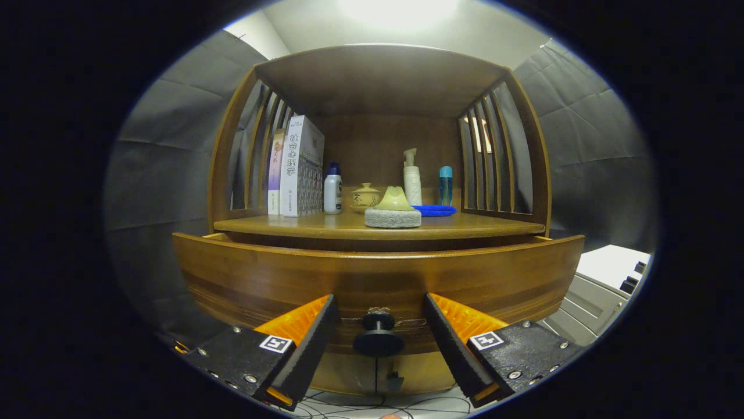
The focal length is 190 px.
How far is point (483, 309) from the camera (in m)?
0.145
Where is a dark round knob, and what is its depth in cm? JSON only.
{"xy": [378, 344], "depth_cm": 10.5}
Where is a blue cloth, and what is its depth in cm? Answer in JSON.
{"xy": [430, 210], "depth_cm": 41.5}
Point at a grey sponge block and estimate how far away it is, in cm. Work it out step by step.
Position in the image: (383, 219)
Edges: (364, 217), (420, 220)
Span in pixels = sqrt((420 - 364)**2 + (220 - 217)**2) = 56 px
Physical span ~ 7.4 cm
Distance from the camera = focal length * physical span / span in pixels = 190 * 7.4 / 56 = 25.1 cm
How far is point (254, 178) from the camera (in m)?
0.344
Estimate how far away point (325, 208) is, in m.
0.438
